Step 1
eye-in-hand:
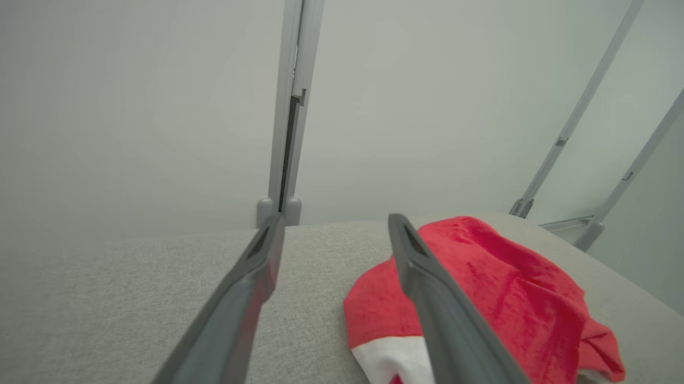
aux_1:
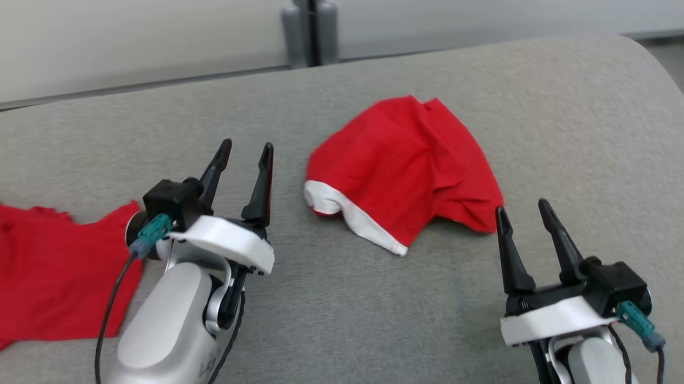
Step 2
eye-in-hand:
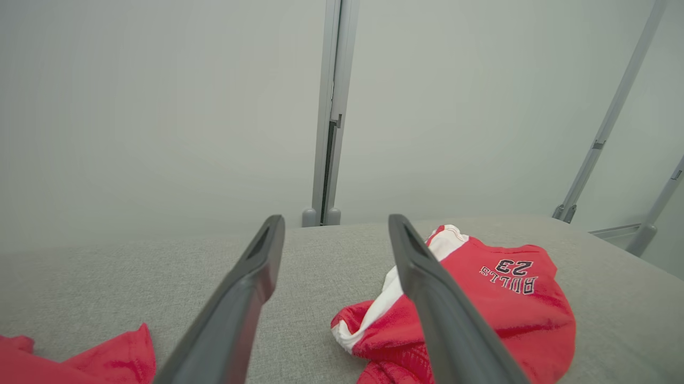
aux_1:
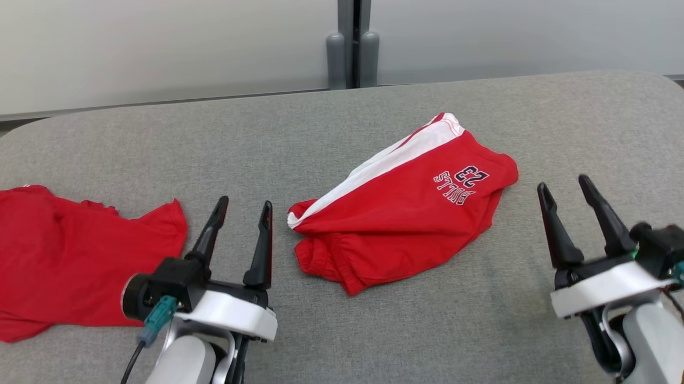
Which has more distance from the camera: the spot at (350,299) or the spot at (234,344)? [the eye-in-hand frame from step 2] the spot at (350,299)
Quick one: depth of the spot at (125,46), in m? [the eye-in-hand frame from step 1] approx. 0.392 m
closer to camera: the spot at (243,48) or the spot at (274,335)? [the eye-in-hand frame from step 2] the spot at (274,335)
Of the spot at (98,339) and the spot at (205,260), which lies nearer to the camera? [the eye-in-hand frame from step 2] the spot at (98,339)
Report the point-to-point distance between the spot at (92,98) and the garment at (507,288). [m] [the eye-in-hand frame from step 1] approx. 0.627 m
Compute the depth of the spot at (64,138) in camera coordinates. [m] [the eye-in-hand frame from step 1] approx. 0.420 m
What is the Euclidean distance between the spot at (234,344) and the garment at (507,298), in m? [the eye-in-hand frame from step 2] approx. 0.269 m
